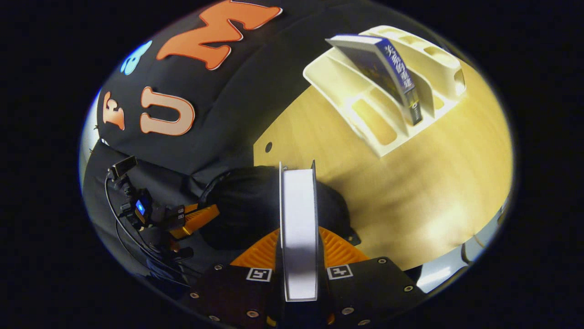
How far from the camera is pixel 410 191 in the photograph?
22.3 cm

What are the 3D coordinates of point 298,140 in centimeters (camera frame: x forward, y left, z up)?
(52.5, -2.0, 11.8)

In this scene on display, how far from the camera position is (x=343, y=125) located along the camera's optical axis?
0.388 meters

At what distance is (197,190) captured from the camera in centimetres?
80.5

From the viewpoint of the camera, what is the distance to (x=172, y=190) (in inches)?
28.72

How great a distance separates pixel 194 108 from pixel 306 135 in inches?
18.98

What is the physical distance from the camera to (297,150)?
0.513 m

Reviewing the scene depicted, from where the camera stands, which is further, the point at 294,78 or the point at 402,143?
the point at 294,78

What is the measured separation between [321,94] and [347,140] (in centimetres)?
26.1

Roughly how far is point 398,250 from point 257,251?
30.1cm

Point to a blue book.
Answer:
(388, 68)

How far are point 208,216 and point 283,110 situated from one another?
60.9 centimetres

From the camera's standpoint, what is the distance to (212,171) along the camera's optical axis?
36.08 inches

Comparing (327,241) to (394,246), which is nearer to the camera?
(327,241)

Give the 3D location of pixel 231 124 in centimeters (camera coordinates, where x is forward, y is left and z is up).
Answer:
(63.4, 29.4, 23.7)

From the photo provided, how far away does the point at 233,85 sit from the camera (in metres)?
0.437

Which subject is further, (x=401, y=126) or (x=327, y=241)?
(x=401, y=126)

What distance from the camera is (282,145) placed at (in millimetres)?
594
